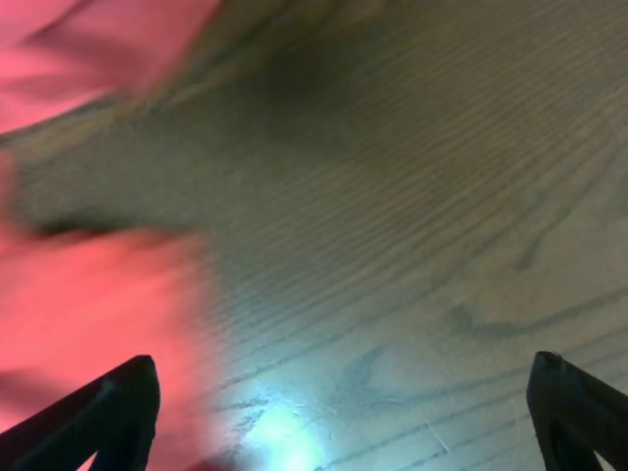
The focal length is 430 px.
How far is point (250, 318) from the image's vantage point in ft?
0.818

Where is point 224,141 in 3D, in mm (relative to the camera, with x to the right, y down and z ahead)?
(-51, -54, 248)

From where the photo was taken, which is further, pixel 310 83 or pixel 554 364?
pixel 310 83

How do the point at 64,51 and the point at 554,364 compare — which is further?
the point at 64,51

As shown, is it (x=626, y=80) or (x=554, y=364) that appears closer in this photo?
(x=554, y=364)

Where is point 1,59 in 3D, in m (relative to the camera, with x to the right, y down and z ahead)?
(-0.172, -0.098, 0.244)

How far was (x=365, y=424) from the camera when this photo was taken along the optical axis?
0.252m

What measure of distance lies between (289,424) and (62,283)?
15.3cm

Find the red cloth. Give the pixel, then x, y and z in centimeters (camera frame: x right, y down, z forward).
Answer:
(56, 262), at (-14.4, 1.5, 24.6)

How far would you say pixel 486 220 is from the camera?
0.830ft

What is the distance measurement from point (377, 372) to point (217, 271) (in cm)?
11.1

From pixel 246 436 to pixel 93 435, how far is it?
0.632 feet

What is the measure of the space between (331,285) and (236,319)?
2.31 inches

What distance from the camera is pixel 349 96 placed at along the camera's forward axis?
0.820 feet

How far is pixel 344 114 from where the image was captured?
25.0 cm

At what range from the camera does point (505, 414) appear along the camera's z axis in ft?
0.835

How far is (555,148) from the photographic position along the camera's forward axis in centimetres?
25.4

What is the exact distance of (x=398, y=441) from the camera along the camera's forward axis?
253 millimetres
